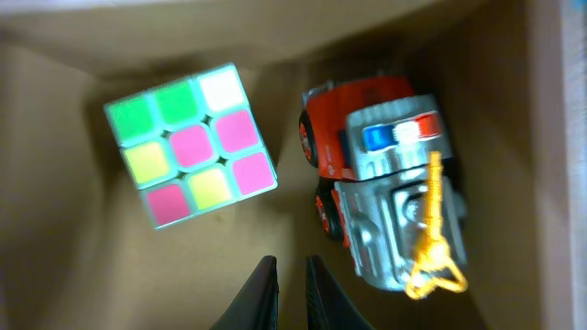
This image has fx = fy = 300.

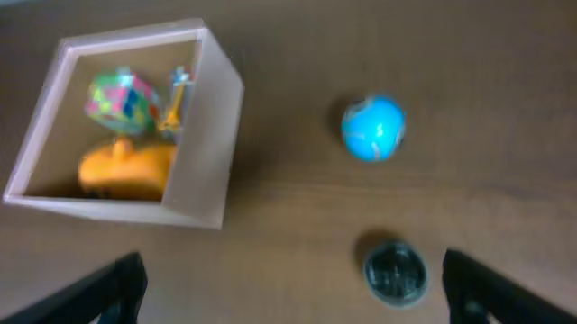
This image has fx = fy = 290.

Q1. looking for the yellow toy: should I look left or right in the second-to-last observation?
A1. right

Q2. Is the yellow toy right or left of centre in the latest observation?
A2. left

